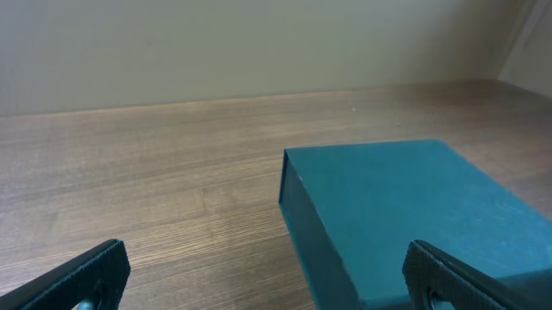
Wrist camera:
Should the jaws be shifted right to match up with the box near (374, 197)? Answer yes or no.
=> Yes
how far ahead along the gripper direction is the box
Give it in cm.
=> 15
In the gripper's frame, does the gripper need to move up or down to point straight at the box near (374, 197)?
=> down
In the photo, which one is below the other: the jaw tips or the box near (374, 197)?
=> The jaw tips
